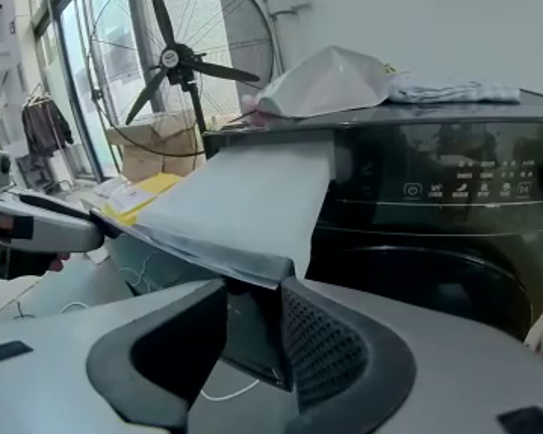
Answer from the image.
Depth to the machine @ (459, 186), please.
8.2 inches
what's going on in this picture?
a gripper's jaws are by a pale sheet hanging off the top of a dark appliance, with a large fan and cardboard boxes in the background.
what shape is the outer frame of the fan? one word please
round
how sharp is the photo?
a bit soft and blurry
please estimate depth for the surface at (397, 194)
9.5 inches
